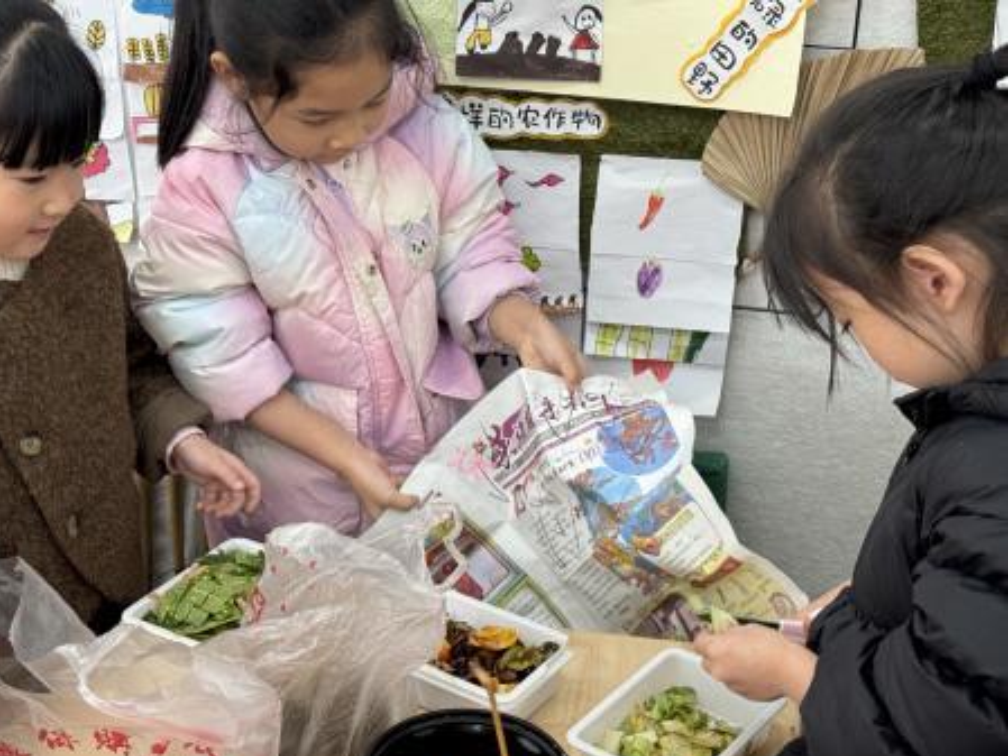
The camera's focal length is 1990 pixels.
Q: Determine whether the white foam food container at (472,694) or the woven palm leaf fan is closer to the camera.
A: the white foam food container
Q: What's the distance from my viewpoint to the pink and white puffer jacket at (328,290)? (in feet)
A: approximately 6.9 feet
Q: Would you say the surface at (461,317) is behind the surface at (982,490), depth-wise, from the camera's view?
A: yes
Q: Camera distance of the surface at (517,28)? (in feet)
A: approximately 7.3 feet
Q: Less than 20 feet between the lens and the surface at (593,586)?
A: yes
